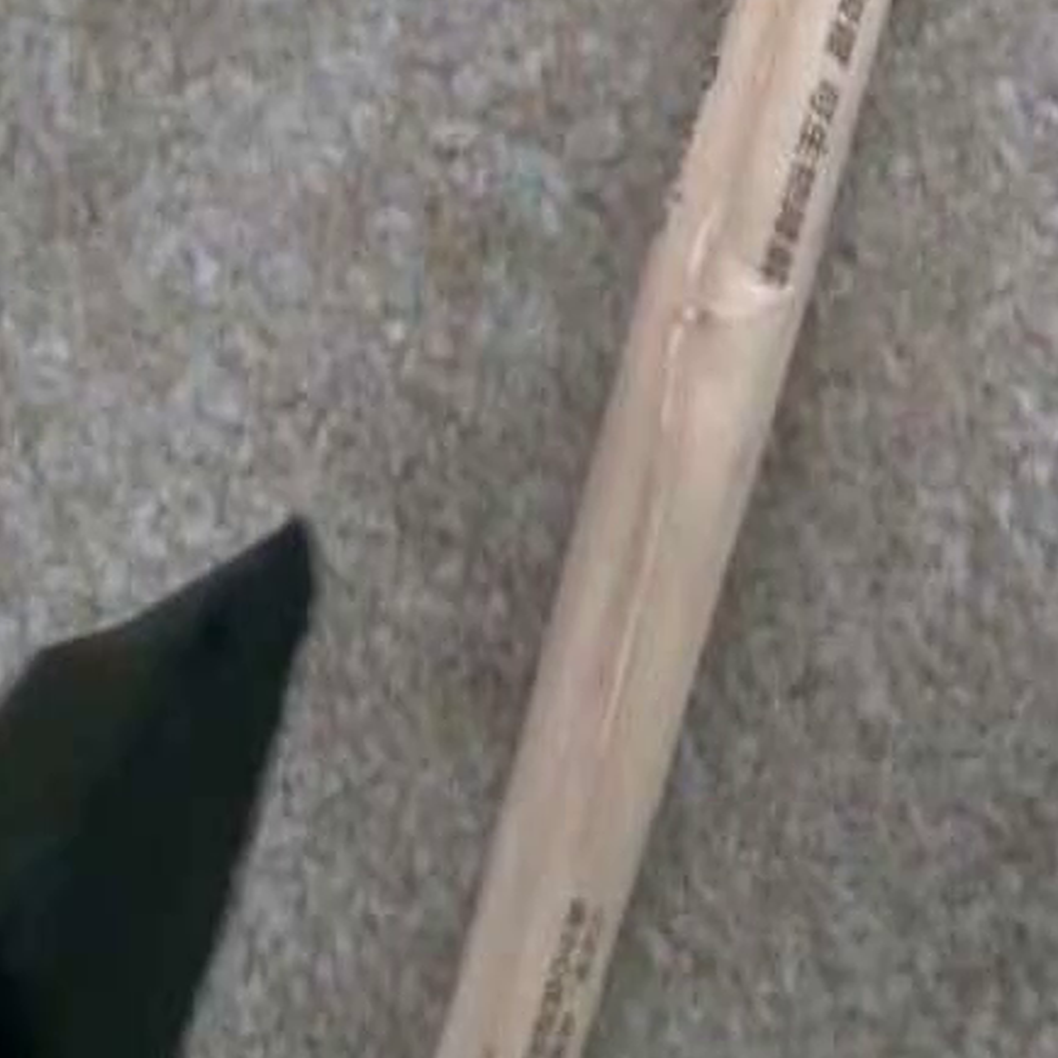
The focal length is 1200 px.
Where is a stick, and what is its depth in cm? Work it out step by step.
Position in the image: (727, 281)
Edge pixels: (580, 503), (730, 545)
Size in the image = sqrt((730 - 580)**2 + (545 - 503)**2) = 156 px
Physical size ~ 1.5 cm
Distance = focal length * physical size / size in the image = 1200 * 1.5 / 156 = 11.5 cm
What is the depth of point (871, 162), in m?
0.124
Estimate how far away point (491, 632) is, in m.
0.126
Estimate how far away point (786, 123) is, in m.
0.112
